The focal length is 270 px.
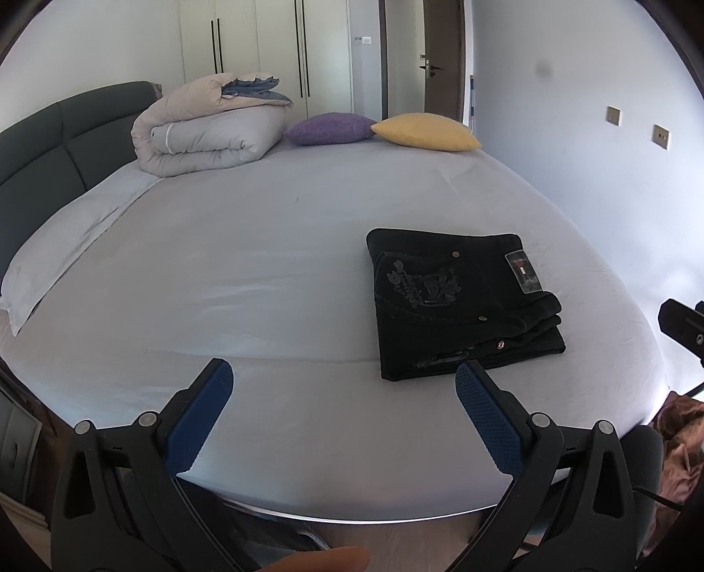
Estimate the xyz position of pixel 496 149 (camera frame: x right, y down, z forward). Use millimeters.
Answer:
(1599, -1481, 2353)

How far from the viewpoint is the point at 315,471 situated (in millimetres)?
207

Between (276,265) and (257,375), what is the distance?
8.26 inches

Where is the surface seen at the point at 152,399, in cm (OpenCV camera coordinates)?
(-24.2, 13.9, 25.4)

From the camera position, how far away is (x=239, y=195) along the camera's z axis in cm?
71.0

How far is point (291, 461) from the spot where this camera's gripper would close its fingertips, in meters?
0.162

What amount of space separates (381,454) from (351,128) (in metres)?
1.178

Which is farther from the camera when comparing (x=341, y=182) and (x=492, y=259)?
(x=341, y=182)

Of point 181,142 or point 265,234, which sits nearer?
point 265,234

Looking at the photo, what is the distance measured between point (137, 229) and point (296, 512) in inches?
32.69

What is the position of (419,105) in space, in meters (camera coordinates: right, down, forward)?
(0.866, -2.210, 2.711)

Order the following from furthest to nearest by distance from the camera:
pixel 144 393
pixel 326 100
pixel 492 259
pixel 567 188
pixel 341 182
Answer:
pixel 326 100 > pixel 567 188 > pixel 341 182 > pixel 492 259 > pixel 144 393

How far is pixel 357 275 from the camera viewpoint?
0.419 metres

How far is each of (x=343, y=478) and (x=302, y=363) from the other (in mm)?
139

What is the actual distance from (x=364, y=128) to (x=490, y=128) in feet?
7.500

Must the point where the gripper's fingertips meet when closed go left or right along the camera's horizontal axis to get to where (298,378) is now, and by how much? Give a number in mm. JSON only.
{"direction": "left", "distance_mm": 55}

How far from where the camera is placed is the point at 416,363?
0.262 meters

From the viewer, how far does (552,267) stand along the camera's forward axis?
15.95 inches

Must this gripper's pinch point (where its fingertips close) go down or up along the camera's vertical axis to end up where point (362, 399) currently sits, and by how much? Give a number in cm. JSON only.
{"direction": "down", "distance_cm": 8.1}

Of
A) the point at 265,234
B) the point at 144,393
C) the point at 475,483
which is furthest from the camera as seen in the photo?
the point at 265,234

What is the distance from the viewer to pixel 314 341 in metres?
0.326

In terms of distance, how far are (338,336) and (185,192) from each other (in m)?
0.838

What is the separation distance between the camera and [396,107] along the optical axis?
2.773 m

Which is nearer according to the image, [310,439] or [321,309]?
[310,439]

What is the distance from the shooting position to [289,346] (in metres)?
0.321

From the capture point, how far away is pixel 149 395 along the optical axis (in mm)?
256

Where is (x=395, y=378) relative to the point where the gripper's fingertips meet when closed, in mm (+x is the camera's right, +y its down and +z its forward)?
(49, 59, 135)
